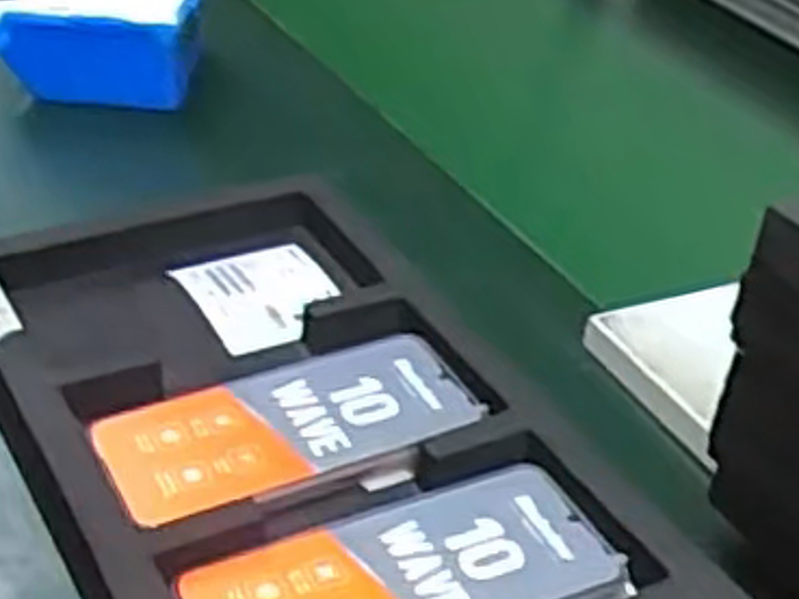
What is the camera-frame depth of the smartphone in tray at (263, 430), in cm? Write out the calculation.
Edges: (110, 483), (461, 383)
True size across the view: about 16.7 cm
Apparent size = sqrt((461 - 110)^2 + (483 - 383)^2) = 365 px
Focal length: about 1290 px
Depth = focal length * true size / apparent size = 1290 * 16.7 / 365 = 59.0 cm
